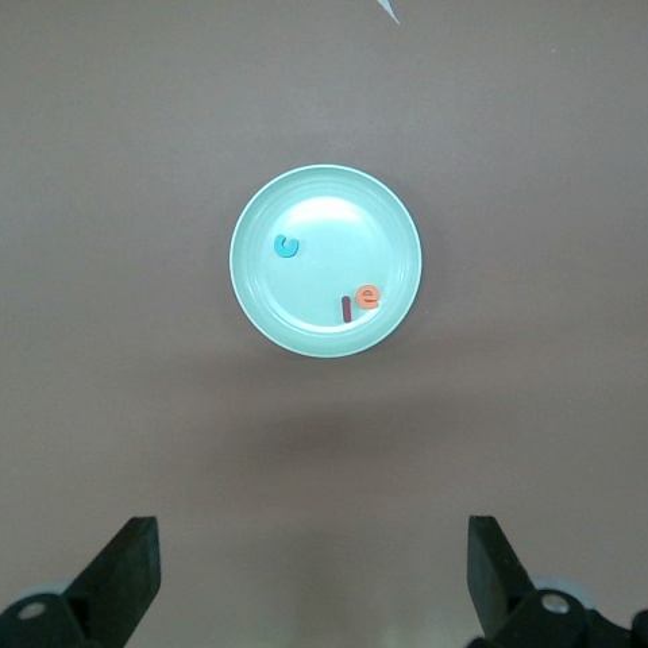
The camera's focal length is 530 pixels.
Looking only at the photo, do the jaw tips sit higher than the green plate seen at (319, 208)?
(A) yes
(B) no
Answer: B
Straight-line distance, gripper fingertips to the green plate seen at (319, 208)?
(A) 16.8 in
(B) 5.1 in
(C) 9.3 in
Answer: A
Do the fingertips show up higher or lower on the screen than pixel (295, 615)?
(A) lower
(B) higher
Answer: B
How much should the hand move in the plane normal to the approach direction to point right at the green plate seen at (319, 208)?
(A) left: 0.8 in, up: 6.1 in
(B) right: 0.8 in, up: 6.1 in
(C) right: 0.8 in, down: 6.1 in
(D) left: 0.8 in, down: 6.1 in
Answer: A
